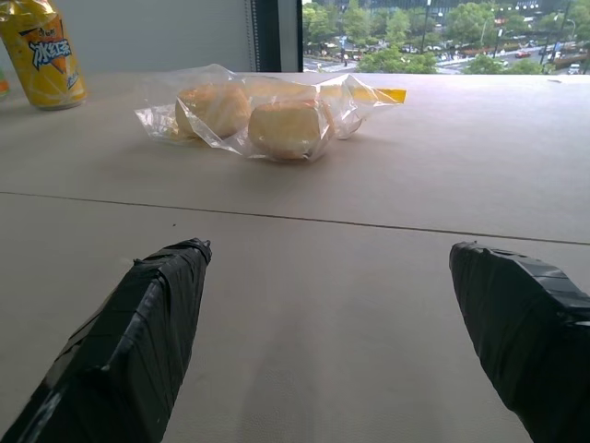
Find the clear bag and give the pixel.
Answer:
(263, 105)

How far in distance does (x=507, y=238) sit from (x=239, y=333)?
149 mm

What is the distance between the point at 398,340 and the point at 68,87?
0.493m

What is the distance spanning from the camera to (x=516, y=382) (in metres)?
0.071

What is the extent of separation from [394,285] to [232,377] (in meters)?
0.082

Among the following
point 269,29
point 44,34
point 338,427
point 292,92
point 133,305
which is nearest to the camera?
point 133,305

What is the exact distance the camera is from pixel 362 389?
125 mm

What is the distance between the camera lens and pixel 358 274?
17.5 cm

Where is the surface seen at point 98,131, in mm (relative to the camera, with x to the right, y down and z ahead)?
(-205, -98, 385)

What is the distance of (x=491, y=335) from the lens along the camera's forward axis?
79 millimetres

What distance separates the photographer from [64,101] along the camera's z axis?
45.6 cm

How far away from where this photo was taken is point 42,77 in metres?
0.426

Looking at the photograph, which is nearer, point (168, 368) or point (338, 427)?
point (168, 368)

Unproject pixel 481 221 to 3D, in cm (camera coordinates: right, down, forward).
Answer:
(11.0, -0.1, 20.7)

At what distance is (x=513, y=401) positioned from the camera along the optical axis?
0.072m

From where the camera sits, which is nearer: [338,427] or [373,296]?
[338,427]

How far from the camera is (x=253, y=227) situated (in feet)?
0.704

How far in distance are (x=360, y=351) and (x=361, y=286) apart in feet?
0.118
